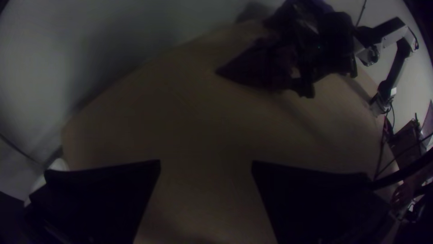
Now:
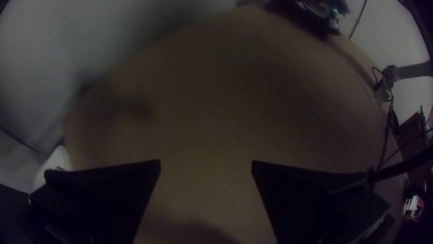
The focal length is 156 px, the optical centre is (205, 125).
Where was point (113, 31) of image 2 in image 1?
[116, 43]
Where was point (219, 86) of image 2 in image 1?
[225, 106]
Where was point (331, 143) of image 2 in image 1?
[330, 158]
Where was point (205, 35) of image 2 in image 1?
[209, 51]
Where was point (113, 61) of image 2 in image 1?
[114, 73]
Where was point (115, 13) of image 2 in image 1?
[119, 24]
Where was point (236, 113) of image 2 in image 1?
[242, 132]
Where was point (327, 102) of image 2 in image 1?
[327, 120]
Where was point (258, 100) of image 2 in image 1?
[263, 120]
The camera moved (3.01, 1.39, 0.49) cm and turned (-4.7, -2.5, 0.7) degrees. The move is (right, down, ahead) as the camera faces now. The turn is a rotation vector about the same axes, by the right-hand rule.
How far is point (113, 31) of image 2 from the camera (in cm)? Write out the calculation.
Match in image 1: (116, 43)
Lens distortion: too large to triangulate
Estimated depth: about 41.6 cm
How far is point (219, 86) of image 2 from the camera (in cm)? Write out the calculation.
Match in image 1: (225, 106)
Lens distortion: small
Corrected for the turn = (225, 106) rotated by (4.7, 2.5, -0.7) degrees = (232, 92)
Parallax in x = 232 - 219 = 13 px
Pixels from centre = 232 - 205 = 27 px
Depth = (focal length * move right - pixels from centre * move ahead) / parallax = (156 * 3.01 - 27 * 0.49) / 13 = (469.56 - 13.23) / 13 = 456.33 / 13 = 35.1 cm
